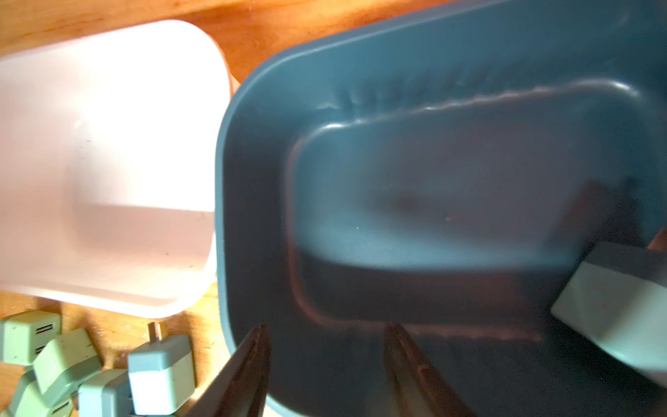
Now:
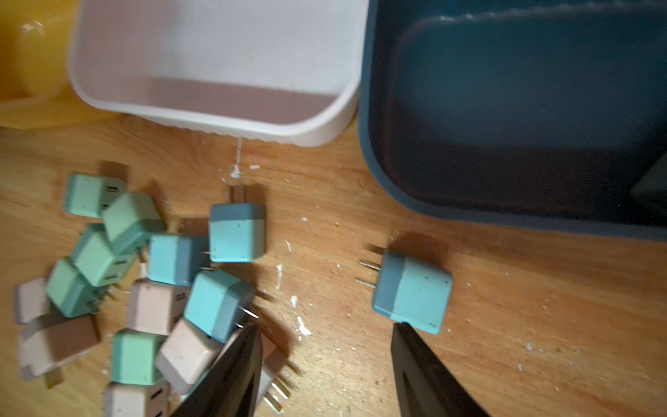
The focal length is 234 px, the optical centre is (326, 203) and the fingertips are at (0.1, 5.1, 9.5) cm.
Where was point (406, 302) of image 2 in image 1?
out of view
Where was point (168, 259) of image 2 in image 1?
[95, 412]
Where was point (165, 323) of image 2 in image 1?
out of view
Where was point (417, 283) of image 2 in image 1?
out of view
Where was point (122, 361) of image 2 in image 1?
out of view
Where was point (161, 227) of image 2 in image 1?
[96, 363]
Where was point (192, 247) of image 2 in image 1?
[117, 399]
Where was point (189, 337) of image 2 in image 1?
out of view
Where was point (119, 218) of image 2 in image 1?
[47, 368]
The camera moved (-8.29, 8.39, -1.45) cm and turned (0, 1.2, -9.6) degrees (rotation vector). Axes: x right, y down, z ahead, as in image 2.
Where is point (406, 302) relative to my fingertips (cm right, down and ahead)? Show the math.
Same point in image 1: out of view, so can't triangulate
Depth by eye ≈ 15.8 cm
Right of the camera ≈ 5.5 cm
Down from the camera ≈ 6.3 cm
Offset = (right, down, depth) − fingertips = (5.5, 6.3, 15.8) − (0.1, 5.1, 9.5) = (5.4, 1.2, 6.3) cm
Is that point where the fingertips would close? no
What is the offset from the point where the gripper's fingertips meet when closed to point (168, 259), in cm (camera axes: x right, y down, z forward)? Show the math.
Same point in image 1: (95, 412)
Lens distortion: small, but non-square pixels can throw off triangulation
Depth by eye ≈ 20.6 cm
Right of the camera ≈ -13.9 cm
Down from the camera ≈ 4.7 cm
Offset = (right, down, depth) − fingertips = (-13.9, 4.7, 20.6) − (0.1, 5.1, 9.5) = (-14.0, -0.4, 11.1) cm
Is that point where the fingertips would close? no
